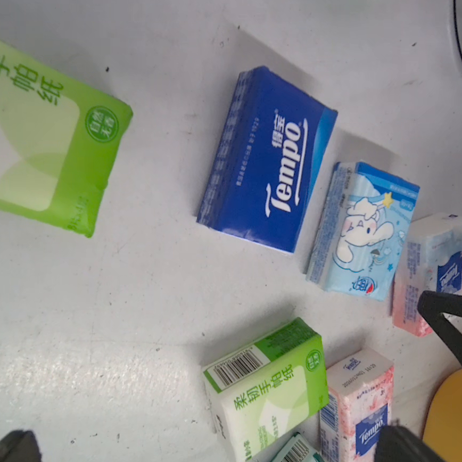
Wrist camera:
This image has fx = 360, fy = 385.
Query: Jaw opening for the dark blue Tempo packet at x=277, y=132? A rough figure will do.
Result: 2 in.
